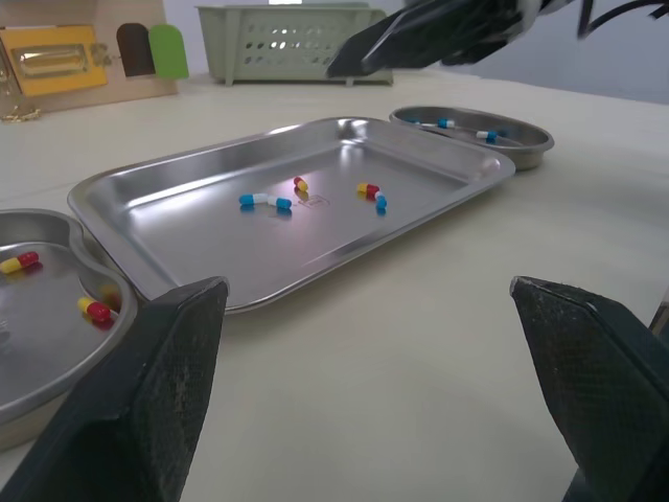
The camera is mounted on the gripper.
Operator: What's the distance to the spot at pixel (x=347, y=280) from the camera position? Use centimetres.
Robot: Approximately 22.9 centimetres.
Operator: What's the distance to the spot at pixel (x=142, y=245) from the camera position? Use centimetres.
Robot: Roughly 26.0 centimetres.
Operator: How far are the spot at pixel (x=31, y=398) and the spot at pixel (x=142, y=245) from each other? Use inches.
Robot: It comes to 5.4 inches.
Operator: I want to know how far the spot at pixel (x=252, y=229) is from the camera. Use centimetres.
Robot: That's 28.2 centimetres.
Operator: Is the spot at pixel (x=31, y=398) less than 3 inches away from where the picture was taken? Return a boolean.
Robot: False
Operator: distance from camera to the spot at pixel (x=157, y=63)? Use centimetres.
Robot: It's 59.4 centimetres away.
